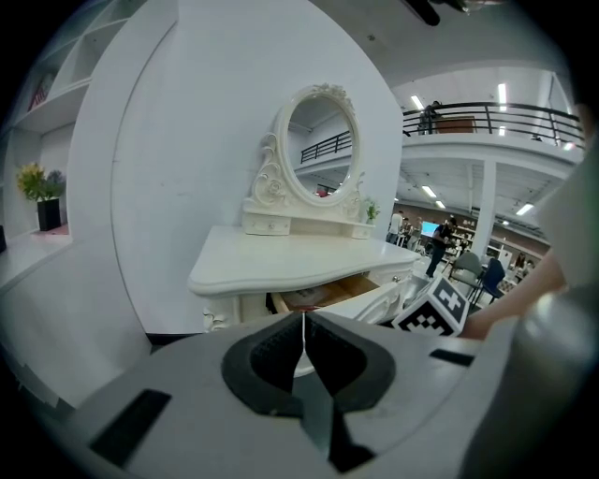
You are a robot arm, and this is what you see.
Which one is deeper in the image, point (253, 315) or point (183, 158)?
point (183, 158)
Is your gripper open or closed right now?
My gripper is closed, or very nearly so, with its black fingertips together.
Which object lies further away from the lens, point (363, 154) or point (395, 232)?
point (395, 232)
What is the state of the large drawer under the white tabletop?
The large drawer under the tabletop is pulled open.
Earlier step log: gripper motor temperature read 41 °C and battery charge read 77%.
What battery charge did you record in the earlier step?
The battery charge recorded was 77%.
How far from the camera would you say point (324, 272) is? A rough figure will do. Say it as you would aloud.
thirty centimetres
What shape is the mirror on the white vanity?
The mirror is oval.
